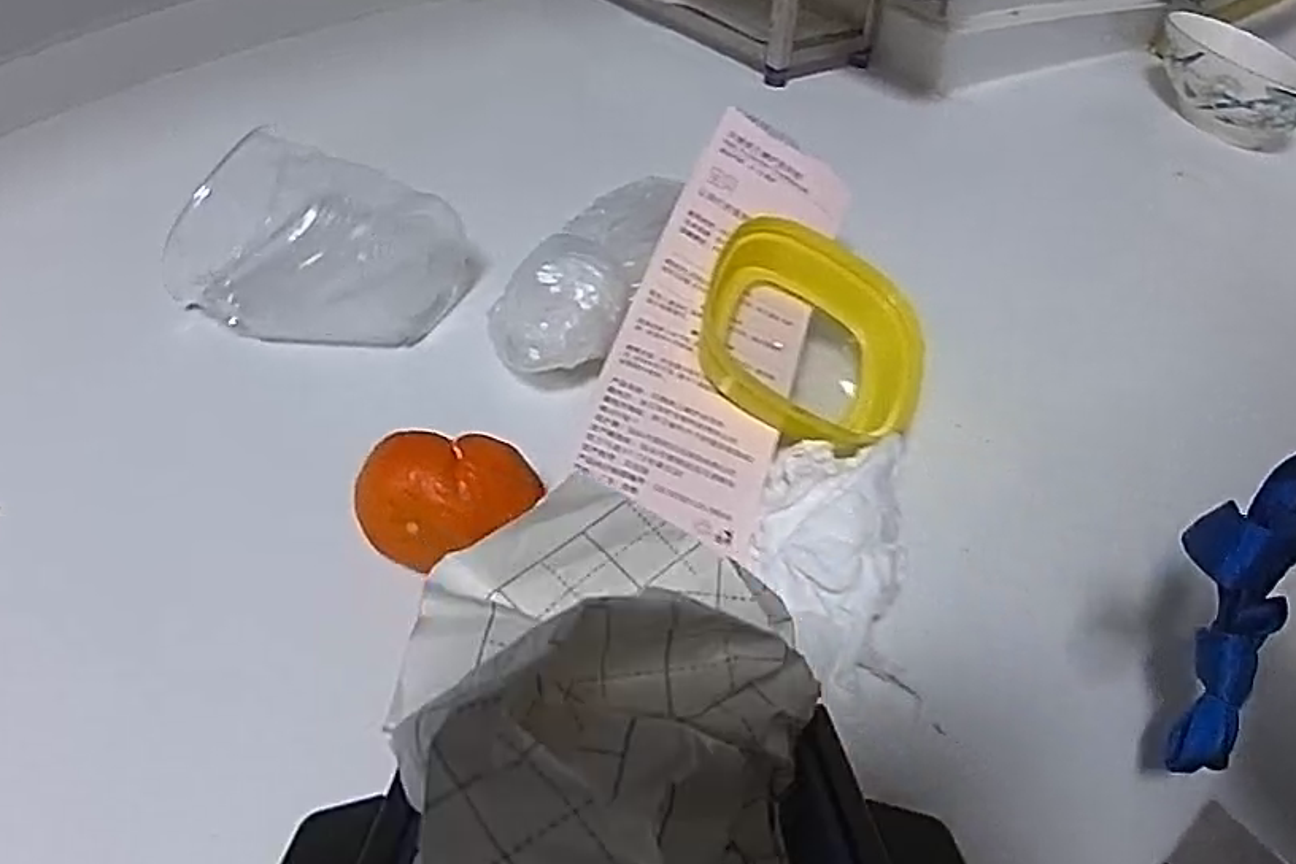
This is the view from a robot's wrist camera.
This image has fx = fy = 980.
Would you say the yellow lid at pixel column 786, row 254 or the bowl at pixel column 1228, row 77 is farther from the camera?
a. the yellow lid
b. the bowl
b. the bowl
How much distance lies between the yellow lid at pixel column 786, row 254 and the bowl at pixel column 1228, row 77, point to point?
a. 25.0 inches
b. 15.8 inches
b. 15.8 inches
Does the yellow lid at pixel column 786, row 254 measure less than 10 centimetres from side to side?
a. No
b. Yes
b. Yes
